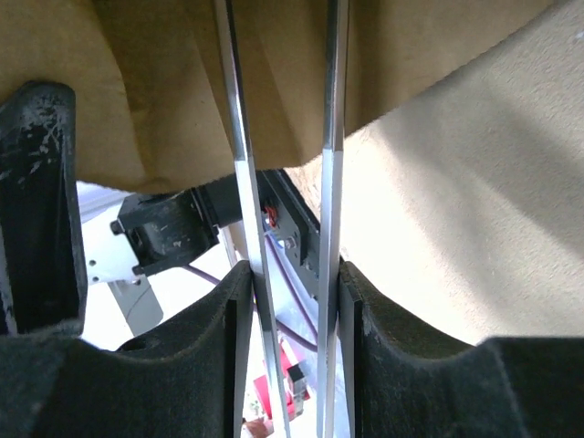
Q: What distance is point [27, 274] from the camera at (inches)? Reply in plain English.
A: Estimated at 5.2 inches.
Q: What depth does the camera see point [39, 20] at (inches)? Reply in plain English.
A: 4.4 inches.
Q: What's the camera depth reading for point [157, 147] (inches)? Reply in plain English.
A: Roughly 5.8 inches.
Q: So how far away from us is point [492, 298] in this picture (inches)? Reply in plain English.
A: 6.5 inches from the camera.
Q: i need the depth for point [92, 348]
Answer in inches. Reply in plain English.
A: 1.4 inches, roughly.
